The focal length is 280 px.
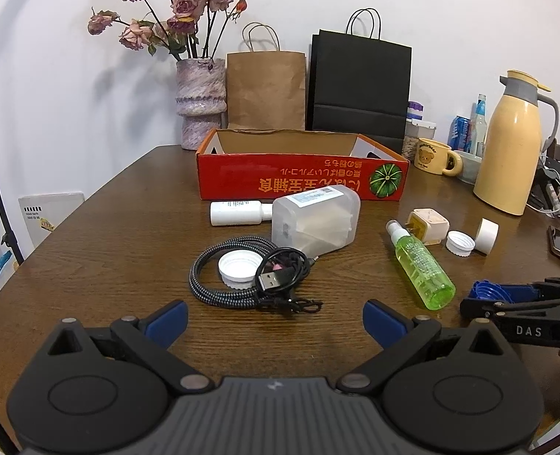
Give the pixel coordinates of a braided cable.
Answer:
(228, 300)

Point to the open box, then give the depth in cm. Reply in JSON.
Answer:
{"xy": [299, 176], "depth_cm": 39.2}

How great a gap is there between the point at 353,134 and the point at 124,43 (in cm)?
56.6

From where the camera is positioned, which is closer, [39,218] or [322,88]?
[322,88]

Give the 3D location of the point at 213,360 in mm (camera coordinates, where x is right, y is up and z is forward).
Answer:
(-46, -92, 170)

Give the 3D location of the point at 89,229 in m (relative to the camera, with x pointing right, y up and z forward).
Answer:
(-0.260, -0.001, 0.311)

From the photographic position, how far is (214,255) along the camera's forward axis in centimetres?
27.6

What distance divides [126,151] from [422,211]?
2.730 ft

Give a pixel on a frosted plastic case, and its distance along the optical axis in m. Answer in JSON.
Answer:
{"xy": [316, 222], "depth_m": 0.257}

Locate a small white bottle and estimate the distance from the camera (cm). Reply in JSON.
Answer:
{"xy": [236, 212], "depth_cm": 32.1}

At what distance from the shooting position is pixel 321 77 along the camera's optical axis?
0.594m

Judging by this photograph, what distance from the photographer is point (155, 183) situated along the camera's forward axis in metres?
0.458

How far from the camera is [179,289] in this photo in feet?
0.756

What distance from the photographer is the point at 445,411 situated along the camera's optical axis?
41mm

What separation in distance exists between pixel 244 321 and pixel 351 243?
0.164m

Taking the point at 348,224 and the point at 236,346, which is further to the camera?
the point at 348,224

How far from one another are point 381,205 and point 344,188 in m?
0.166

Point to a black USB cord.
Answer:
(281, 277)

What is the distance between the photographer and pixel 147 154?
0.638 metres

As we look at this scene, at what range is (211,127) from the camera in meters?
0.653

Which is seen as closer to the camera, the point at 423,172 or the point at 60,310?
the point at 60,310

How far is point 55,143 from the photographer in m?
0.707
